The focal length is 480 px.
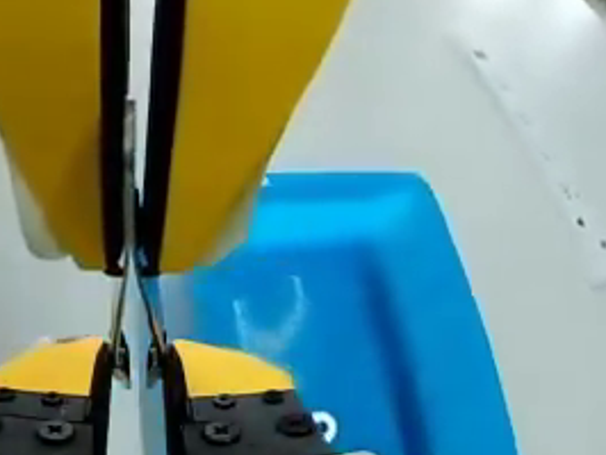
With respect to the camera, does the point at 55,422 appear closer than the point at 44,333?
Yes

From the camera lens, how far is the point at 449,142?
14.16 inches

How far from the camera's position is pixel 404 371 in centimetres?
23.8

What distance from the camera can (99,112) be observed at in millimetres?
49

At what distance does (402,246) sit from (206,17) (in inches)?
8.60

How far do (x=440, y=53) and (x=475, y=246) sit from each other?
0.698 feet

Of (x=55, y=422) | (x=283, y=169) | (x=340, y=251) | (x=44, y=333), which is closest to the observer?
(x=55, y=422)

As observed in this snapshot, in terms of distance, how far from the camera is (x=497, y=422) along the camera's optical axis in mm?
190

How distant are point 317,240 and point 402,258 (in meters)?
0.046

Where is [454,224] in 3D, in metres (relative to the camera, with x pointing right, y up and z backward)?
(0.102, -0.002, -0.314)

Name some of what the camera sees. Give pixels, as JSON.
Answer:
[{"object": "thin silver tweezers", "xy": [124, 308]}]

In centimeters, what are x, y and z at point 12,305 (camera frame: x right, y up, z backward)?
(-12.4, -4.0, -18.5)

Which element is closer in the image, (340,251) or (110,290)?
(110,290)

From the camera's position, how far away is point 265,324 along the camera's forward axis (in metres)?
0.227

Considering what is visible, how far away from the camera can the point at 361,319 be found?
24.8 centimetres

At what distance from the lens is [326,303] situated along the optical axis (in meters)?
0.246

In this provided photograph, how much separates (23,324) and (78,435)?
142 mm

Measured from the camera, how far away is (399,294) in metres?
0.253
